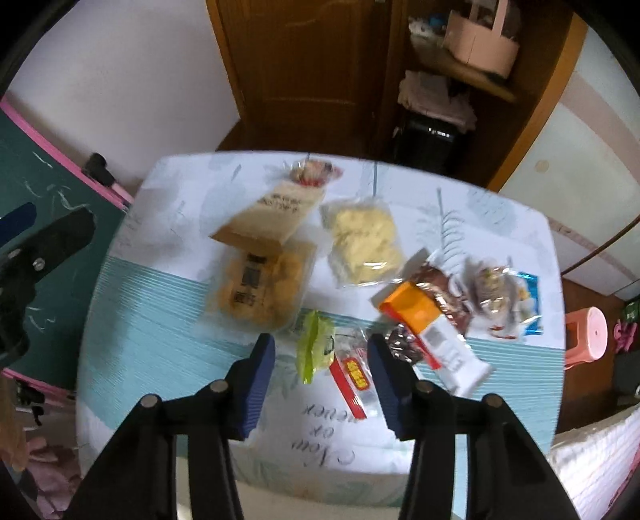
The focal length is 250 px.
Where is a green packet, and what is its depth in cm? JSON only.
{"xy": [316, 344], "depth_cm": 15.8}
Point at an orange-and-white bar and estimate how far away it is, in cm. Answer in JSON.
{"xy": [432, 328], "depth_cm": 19.4}
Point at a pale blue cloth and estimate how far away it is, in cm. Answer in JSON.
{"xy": [140, 300], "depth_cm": 23.8}
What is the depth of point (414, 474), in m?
0.04
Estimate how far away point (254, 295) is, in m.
0.19
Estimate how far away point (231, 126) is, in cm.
121.1
